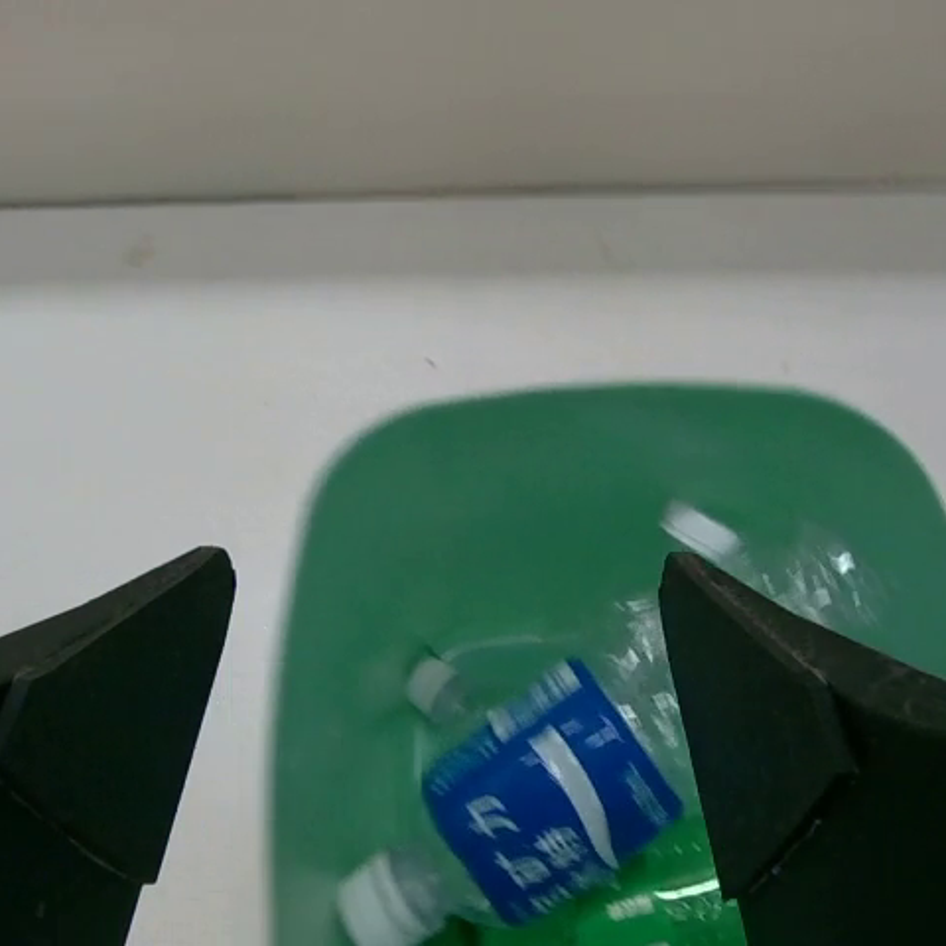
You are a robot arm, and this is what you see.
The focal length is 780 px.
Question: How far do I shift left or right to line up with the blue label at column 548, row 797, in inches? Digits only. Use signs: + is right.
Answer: +1.2

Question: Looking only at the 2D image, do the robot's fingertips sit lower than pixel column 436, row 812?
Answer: no

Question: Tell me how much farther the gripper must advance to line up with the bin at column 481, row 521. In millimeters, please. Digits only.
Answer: 109

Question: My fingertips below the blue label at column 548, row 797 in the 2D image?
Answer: no

